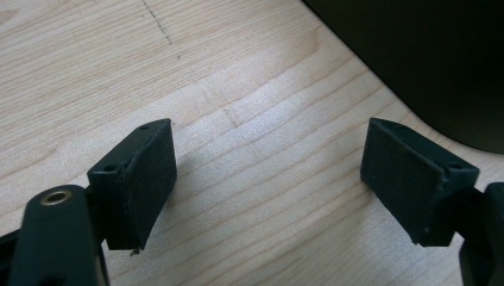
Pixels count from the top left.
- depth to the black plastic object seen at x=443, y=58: 9.0cm
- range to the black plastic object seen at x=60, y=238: 5.6cm
